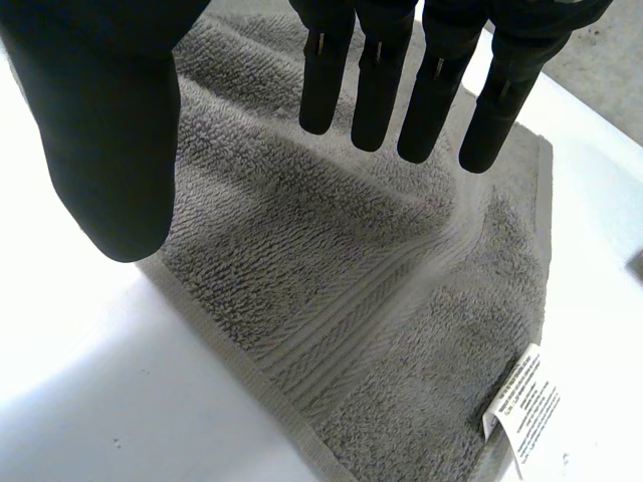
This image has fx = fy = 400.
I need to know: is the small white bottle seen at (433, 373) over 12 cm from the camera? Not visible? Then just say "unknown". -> unknown
distance from camera to the point at (325, 467) (centimetres)? -> 13.2 cm
How far into the scene is the white label, counting from the camera (centimetres)? Not visible? Then just say "unknown". -> 18.4 cm
Tell me how far into the scene the point at (310, 141) sits, measured from the camera. Measure in centimetres. -> 23.6 cm
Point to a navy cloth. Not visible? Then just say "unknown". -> unknown
Next: the towel seen at (331, 262) or the point at (17, 282), which is closer to the camera? Not visible? Then just say "unknown". -> the point at (17, 282)
